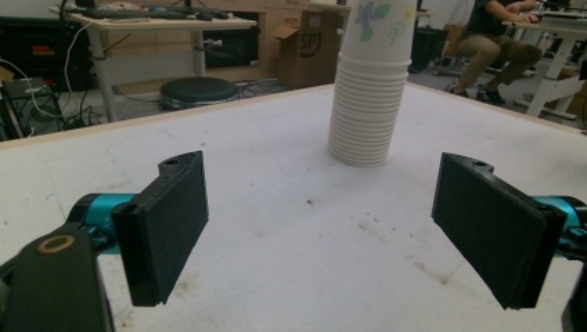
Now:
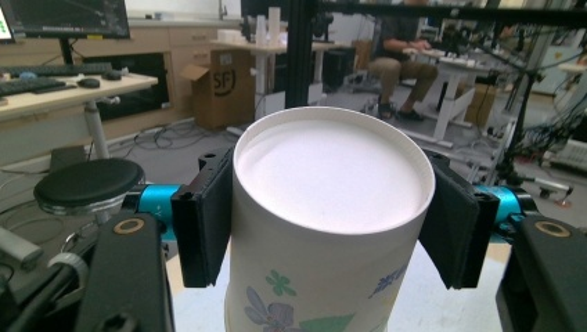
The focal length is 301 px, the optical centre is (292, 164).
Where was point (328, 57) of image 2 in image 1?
[418, 35]
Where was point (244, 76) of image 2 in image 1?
[329, 40]
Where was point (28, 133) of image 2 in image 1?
[151, 61]
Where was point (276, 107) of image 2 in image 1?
hidden
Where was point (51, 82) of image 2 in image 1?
[177, 14]
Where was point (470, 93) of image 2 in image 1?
[577, 79]
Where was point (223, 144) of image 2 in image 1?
hidden
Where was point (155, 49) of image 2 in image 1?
[253, 8]
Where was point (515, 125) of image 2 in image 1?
out of view
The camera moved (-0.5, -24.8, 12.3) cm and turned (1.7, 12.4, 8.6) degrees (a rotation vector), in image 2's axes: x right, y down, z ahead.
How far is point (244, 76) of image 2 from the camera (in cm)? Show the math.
In image 1: (329, 40)
Lens distortion: small
With the camera's turn undone = (329, 40) rotated by (-1.7, -12.4, -8.6) degrees = (246, 51)
Disparity in y = 51 - 76 = -25 px
Pixels from centre = 51 - 164 = -113 px
Depth = (focal length · move down - pixels from centre · move ahead) / disparity = (301 · (-24.8) - (-113) · 12.3) / (-25) = (-7464.8 - (-1389.9)) / (-25) = -6074.9 / (-25) = 243.0 cm
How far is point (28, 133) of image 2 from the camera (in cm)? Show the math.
In image 1: (151, 61)
Lens distortion: small
With the camera's turn undone = (151, 61) rotated by (-1.7, -12.4, -8.6) degrees = (47, 87)
Disparity in y = 87 - 133 = -46 px
Pixels from centre = 87 - 164 = -77 px
Depth = (focal length · move down - pixels from centre · move ahead) / disparity = (301 · (-24.8) - (-77) · 12.3) / (-46) = (-7464.8 - (-947.1)) / (-46) = -6517.7 / (-46) = 141.7 cm
